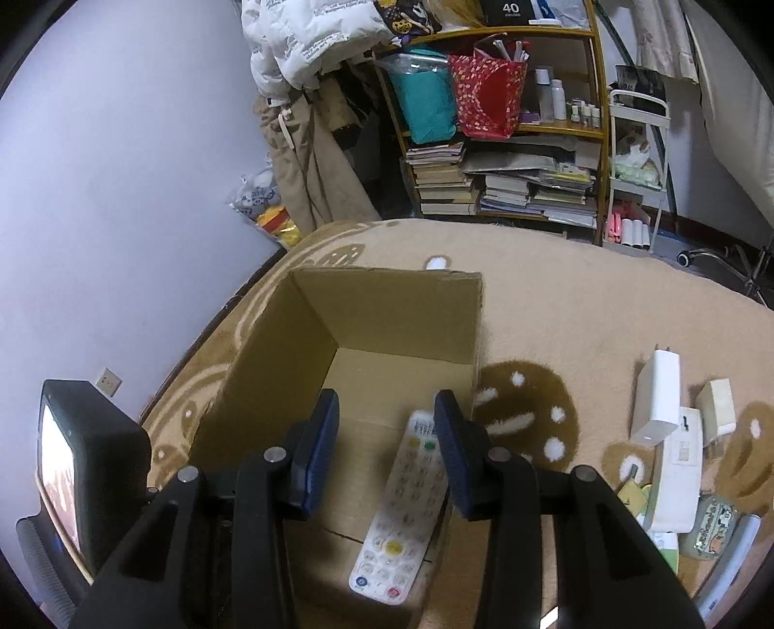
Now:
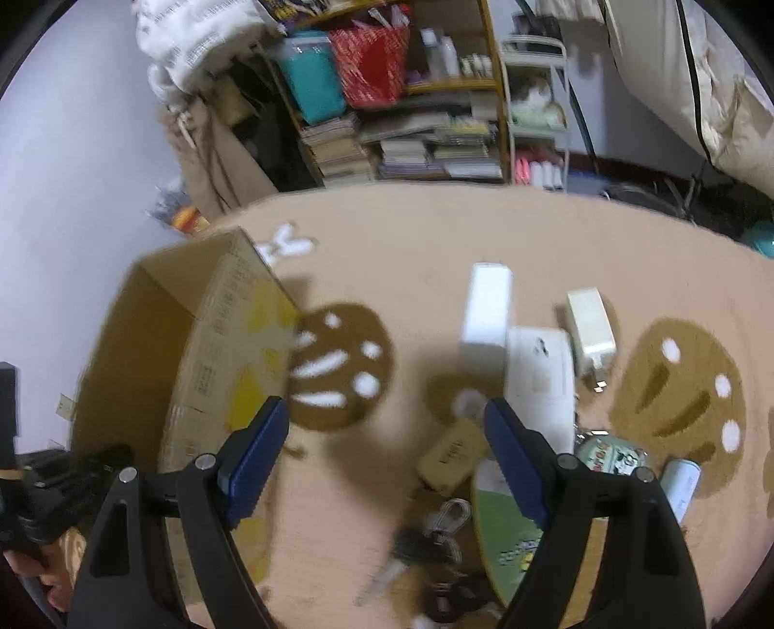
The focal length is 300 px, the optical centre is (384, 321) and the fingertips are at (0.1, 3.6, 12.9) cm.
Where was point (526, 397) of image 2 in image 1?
[674, 465]
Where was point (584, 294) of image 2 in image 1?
[720, 382]
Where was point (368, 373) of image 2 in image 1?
[554, 436]
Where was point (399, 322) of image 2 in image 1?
[581, 389]
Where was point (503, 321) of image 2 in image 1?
[678, 403]
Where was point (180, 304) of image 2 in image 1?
[327, 328]
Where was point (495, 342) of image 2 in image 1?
[672, 421]
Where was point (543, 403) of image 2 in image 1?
[683, 470]
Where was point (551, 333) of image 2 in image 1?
[691, 412]
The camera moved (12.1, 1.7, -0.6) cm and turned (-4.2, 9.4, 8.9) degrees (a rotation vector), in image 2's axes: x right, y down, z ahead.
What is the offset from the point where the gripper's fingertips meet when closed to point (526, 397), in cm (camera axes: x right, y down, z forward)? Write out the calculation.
In image 1: (674, 465)
Lens distortion: too large to triangulate
Depth ≈ 17.0 cm
Right of the camera ≈ 8.9 cm
Down from the camera ≈ 4.8 cm
Offset = (right, down, depth) - fingertips = (8.9, 4.8, 17.0) - (0.1, 3.6, 12.9) = (8.8, 1.2, 4.1) cm
Would closing now pinch that exact spot? no
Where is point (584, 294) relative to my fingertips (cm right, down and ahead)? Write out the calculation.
In image 1: (720, 382)
Lens distortion: too large to triangulate
Depth ≈ 16.7 cm
Right of the camera ≈ 13.3 cm
Down from the camera ≈ -1.8 cm
Offset = (right, down, depth) - fingertips = (13.3, -1.8, 16.7) - (0.1, 3.6, 12.9) = (13.2, -5.4, 3.8) cm
Would closing now pinch that exact spot? no
